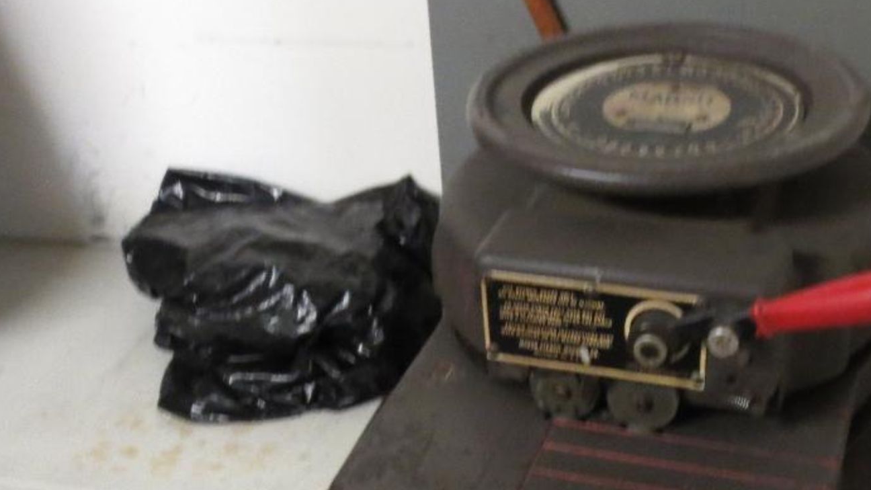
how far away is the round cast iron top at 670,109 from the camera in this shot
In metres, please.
From the lens, the round cast iron top at 670,109 is about 1.700 m away.
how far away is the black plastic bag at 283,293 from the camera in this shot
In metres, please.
From the lens, the black plastic bag at 283,293 is about 2.074 m away.
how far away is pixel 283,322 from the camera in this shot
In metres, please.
From the lens, pixel 283,322 is about 2.080 m away.
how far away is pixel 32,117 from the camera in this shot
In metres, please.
From the lens, pixel 32,117 is about 2.369 m away.
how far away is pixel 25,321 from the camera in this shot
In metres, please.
From the lens, pixel 25,321 is about 2.328 m away.
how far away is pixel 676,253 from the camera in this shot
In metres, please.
From the lens, pixel 676,253 is about 1.558 m away.
